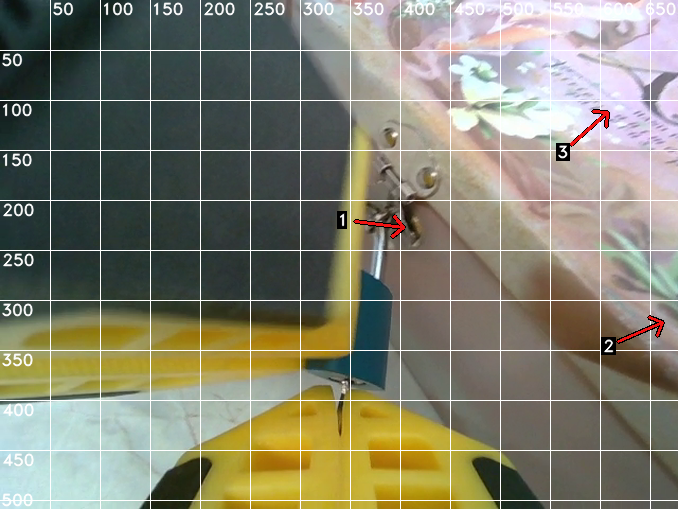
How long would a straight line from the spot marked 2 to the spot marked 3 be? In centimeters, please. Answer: My estimate is 6.2 cm.
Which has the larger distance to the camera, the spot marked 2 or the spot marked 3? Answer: The spot marked 3 is further.
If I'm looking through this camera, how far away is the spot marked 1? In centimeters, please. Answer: Depth: 10.7 cm.
